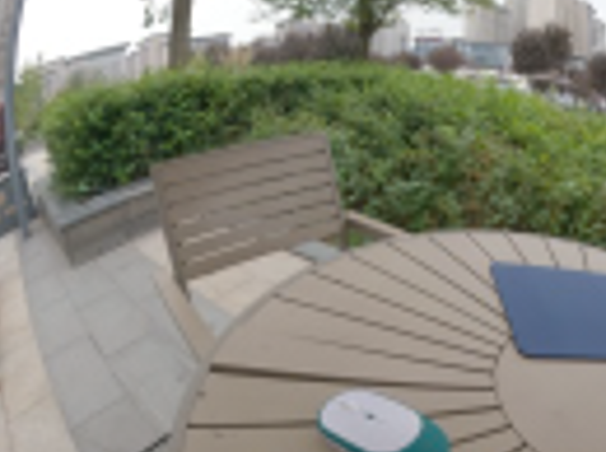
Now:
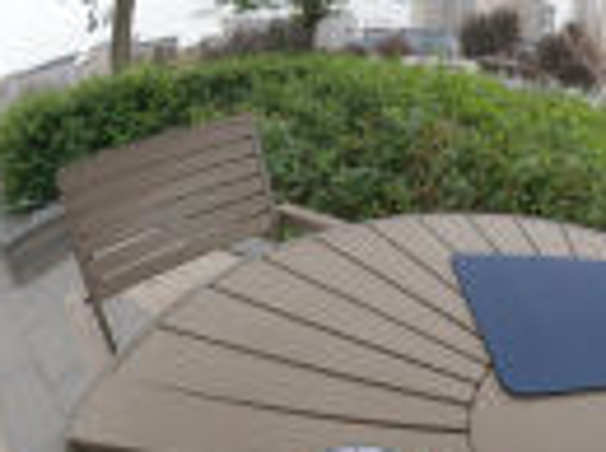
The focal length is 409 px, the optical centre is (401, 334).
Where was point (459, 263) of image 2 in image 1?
[496, 269]
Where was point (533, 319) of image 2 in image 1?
[546, 311]
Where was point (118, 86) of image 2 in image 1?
[179, 84]
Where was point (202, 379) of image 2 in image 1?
[314, 332]
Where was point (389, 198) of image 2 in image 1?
[440, 210]
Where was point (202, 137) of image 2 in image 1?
[280, 148]
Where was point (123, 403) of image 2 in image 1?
[254, 344]
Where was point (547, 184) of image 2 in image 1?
[585, 206]
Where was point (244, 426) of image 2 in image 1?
[347, 361]
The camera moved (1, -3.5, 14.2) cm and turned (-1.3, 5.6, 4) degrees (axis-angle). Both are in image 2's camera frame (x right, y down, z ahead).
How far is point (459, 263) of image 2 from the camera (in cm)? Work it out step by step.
In image 1: (496, 269)
Lens distortion: small
Without the rotation = (496, 269) rotated by (1.3, -5.6, -4) degrees = (450, 256)
Disparity in x = 450 - 459 = -9 px, too small to triangulate
Estimated depth ≈ 40.9 cm
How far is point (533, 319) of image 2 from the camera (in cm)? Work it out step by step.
In image 1: (546, 311)
Lens distortion: too large to triangulate
Estimated depth ≈ 33.7 cm
